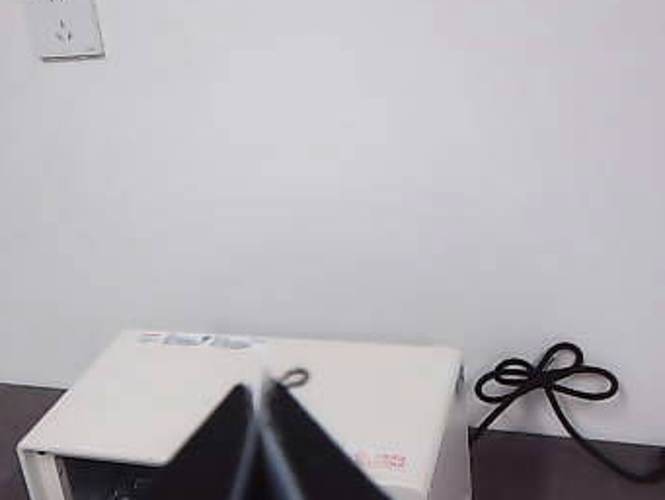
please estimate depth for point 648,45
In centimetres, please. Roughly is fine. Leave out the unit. 84
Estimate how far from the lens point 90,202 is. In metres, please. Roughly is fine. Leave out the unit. 1.06
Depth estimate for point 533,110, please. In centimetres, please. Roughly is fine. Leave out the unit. 89
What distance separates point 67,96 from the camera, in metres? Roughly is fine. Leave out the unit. 1.00
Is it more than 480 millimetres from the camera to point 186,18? yes
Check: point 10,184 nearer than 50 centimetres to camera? no
